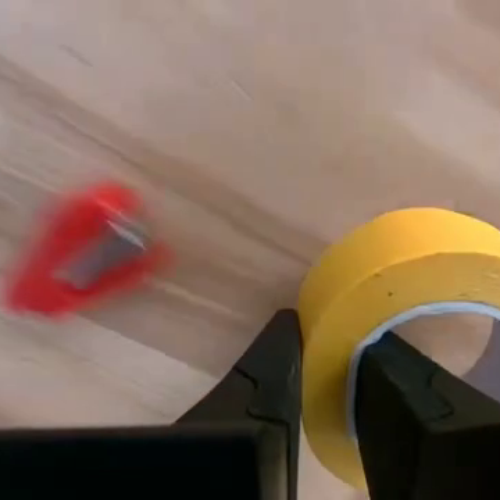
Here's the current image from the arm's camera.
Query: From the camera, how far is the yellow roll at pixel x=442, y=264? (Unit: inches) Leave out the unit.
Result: 3.2
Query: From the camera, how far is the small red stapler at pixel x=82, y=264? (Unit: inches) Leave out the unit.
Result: 4.9
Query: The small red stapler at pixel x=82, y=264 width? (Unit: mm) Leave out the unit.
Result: 28
